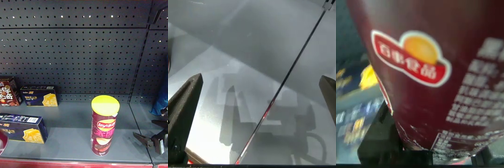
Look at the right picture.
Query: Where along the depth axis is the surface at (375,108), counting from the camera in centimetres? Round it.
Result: 31 centimeters
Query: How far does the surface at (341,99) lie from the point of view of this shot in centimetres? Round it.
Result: 47 centimeters
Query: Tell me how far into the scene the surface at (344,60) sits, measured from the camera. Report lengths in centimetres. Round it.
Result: 45 centimeters
